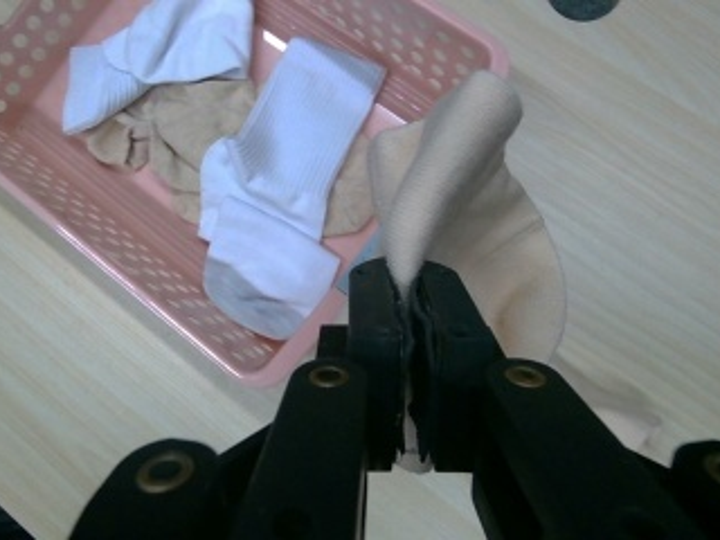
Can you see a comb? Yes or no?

no

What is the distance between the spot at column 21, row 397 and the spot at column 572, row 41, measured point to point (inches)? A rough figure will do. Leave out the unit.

17

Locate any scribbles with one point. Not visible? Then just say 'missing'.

missing

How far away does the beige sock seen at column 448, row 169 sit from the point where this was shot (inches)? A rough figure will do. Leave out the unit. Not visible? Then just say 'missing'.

4

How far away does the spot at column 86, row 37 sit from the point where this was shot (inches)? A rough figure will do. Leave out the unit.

14

